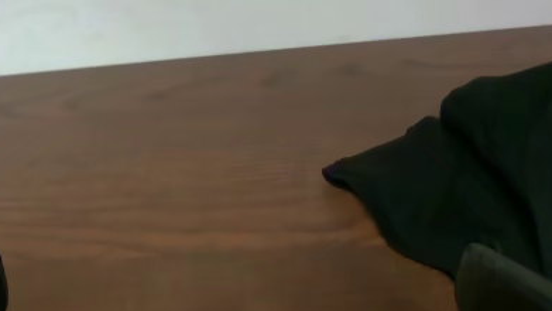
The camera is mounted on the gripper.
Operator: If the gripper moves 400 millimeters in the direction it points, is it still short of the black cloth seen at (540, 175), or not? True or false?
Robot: False
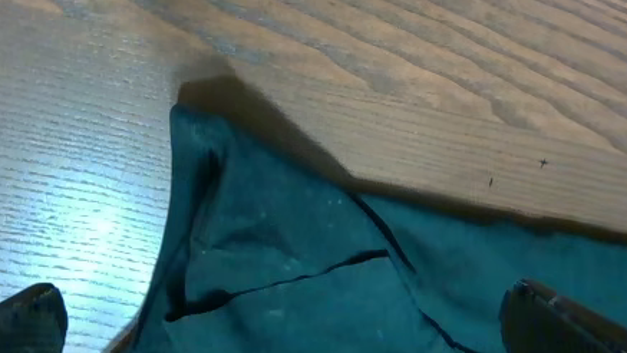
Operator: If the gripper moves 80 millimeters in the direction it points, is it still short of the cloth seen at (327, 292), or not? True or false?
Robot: True
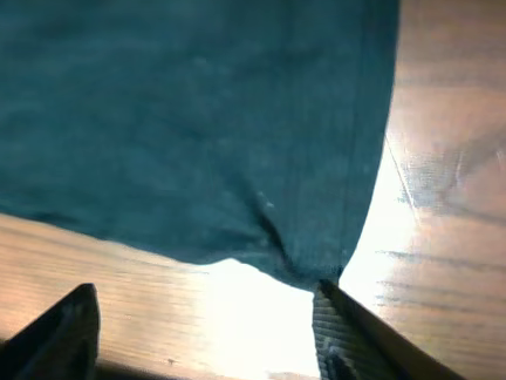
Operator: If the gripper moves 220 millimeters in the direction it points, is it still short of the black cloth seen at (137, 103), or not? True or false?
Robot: False
